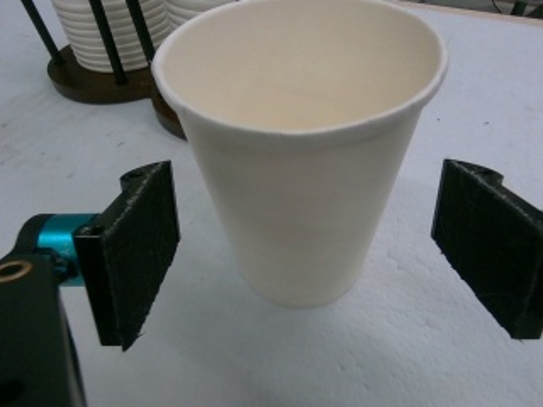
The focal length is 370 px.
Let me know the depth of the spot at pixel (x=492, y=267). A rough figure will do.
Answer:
3 in.
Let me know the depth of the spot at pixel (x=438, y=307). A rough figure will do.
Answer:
5 in.
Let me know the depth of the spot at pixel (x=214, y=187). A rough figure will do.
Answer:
4 in.
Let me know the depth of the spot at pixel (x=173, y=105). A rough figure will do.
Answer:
3 in.
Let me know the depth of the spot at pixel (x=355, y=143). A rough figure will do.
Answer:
3 in.
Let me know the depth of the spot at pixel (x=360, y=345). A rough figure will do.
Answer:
5 in.
